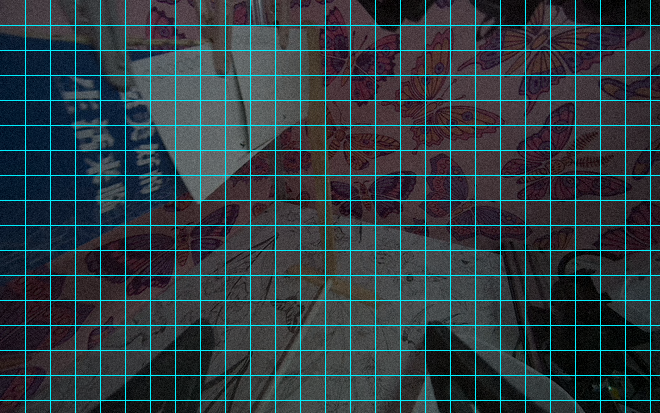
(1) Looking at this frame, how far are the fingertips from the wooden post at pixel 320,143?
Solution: About 11.8 in from the wooden post at pixel 320,143.
